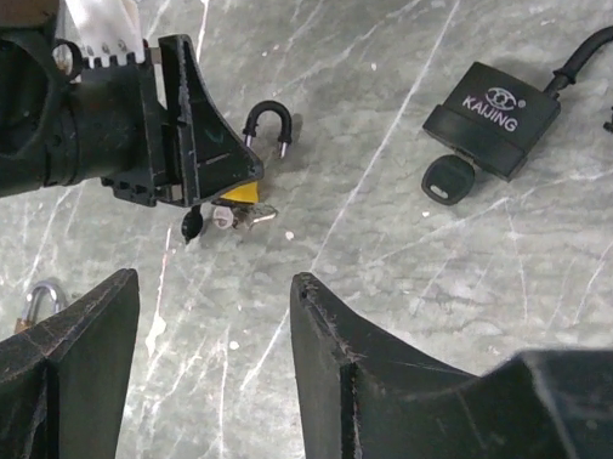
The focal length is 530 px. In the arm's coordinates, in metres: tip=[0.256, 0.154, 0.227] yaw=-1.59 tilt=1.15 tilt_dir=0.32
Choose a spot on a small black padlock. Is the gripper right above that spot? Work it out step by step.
Small black padlock: pixel (495, 114)
Going straight down, the gripper lands at: (440, 293)
Gap right in the picture ≈ 0.043 m
Gap up in the picture ≈ 0.096 m
Picture right, in the arm's axes = (cos(yaw), sin(yaw)) = (cos(-1.59), sin(-1.59)) = (-0.019, -1.000)
Picture up, in the arm's axes = (-sin(yaw), cos(yaw)) = (1.000, -0.019)
Move = gap right × picture right + gap up × picture up = 0.043 × (-0.019, -1.000) + 0.096 × (1.000, -0.019) = (0.095, -0.045) m
New position = tip + move = (0.256, 0.154) + (0.095, -0.045) = (0.351, 0.109) m
Length of the move = √(0.095² + (-0.045)²) = 0.105 m
Lined up (within 0.02 m)? 0.105 ≥ 0.02, so no
